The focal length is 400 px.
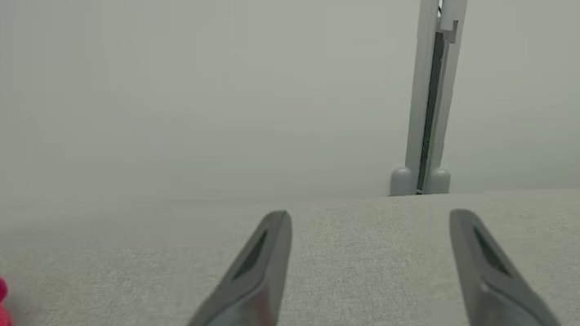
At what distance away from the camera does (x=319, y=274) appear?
0.311m

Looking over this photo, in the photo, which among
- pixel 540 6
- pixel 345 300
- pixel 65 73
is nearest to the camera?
pixel 345 300

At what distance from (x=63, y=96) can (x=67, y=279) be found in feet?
1.410

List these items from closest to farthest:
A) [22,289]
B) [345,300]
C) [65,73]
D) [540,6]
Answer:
[345,300]
[22,289]
[540,6]
[65,73]

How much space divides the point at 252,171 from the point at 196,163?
3.71 inches

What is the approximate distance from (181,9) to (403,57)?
0.337m

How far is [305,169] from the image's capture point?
2.445 feet

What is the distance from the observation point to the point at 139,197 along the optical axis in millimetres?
773

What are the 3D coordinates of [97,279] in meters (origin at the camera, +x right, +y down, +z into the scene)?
(-0.146, 0.091, 0.341)

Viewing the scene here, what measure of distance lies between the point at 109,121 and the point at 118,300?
457 millimetres

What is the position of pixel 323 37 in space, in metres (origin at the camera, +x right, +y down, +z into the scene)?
(0.054, -0.194, 0.640)

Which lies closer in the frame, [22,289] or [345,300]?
[345,300]

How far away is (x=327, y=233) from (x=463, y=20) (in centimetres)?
44.9

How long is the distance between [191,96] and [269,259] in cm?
63.0

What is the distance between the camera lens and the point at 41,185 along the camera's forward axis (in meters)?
0.765

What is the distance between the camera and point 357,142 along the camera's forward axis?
71.9cm

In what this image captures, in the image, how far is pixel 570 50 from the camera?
612 millimetres

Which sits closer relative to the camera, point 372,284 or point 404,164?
point 372,284

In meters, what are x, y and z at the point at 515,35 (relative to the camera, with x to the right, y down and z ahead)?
(0.367, -0.213, 0.611)

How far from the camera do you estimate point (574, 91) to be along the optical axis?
2.107 ft

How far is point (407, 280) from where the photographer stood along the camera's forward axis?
0.293m

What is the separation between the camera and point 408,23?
62.4cm
